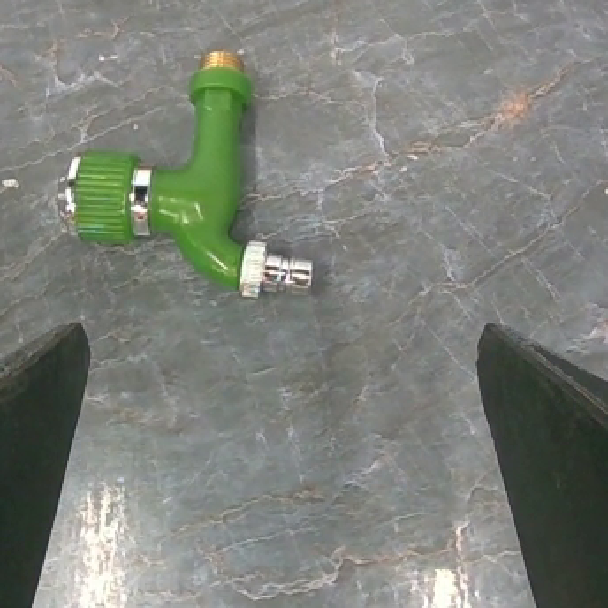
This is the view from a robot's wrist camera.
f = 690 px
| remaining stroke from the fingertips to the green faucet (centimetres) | 10.9 |
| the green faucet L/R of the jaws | left |
